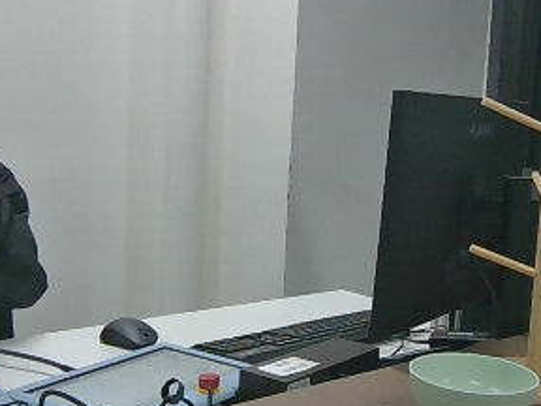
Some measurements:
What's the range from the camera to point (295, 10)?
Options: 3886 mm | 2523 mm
2523 mm
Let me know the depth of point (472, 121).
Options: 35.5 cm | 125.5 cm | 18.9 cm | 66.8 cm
125.5 cm
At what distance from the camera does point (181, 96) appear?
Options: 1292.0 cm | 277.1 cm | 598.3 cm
277.1 cm
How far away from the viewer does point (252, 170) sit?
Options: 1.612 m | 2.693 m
2.693 m
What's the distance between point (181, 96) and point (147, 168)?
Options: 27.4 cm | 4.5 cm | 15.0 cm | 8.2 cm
27.4 cm
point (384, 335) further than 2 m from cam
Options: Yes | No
No
